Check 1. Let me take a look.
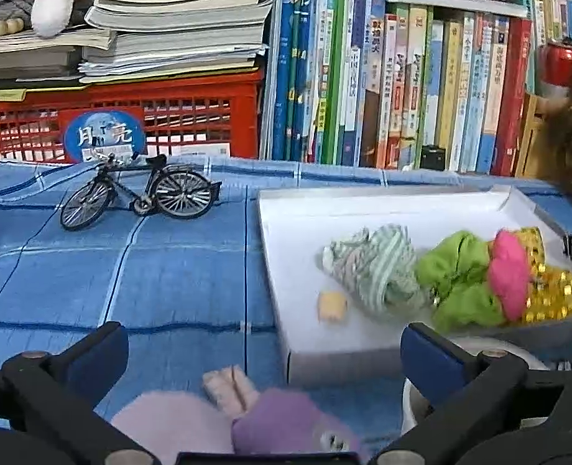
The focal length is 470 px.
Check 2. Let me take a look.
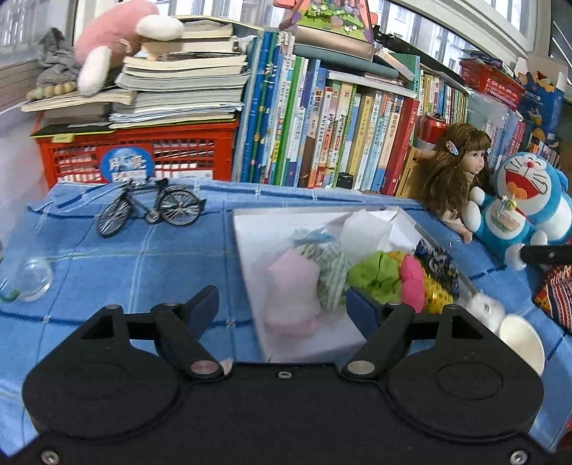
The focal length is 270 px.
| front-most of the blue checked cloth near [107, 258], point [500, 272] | The blue checked cloth near [107, 258]. |
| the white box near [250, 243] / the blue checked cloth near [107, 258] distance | 8 inches. |
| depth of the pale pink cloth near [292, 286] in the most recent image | 9 inches. |
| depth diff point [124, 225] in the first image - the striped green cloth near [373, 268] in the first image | 5 inches. |
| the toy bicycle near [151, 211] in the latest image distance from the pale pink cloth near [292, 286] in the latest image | 10 inches. |
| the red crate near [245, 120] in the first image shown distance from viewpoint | 21 inches. |
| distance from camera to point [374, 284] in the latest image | 11 inches. |
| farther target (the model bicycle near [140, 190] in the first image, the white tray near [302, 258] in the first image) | The model bicycle. |
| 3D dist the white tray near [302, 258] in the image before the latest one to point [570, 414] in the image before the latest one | 14 inches. |
